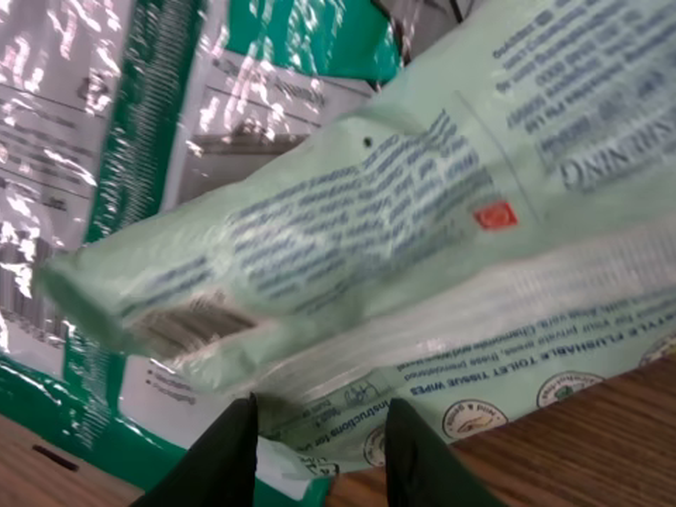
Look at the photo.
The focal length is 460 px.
[request] Quick one: lateral offset from the jaws to the pale green plastic packet located at (499, 241)?
[reply] Just about 3.0 cm to the right.
[request] how far ahead along the gripper direction is the black barcode located at (7, 252)
[reply] Roughly 4.6 cm.
[request] What horizontal-and-vertical displacement aligns the gripper with the black barcode located at (7, 252)?
[reply] The offset is 9.1 cm to the left and 1.7 cm up.
